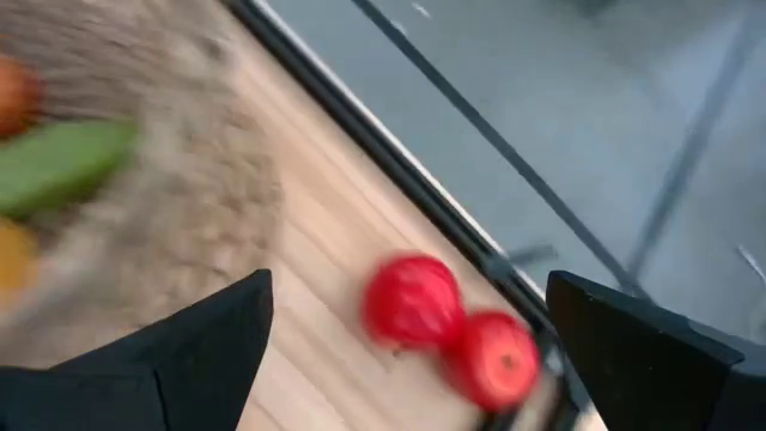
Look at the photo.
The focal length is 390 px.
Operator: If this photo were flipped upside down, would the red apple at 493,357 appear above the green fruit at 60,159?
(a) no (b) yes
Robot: (b)
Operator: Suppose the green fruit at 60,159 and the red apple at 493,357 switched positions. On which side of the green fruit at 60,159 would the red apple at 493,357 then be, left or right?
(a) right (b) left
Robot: (b)
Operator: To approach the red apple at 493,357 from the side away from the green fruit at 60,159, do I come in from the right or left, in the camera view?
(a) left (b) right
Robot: (b)
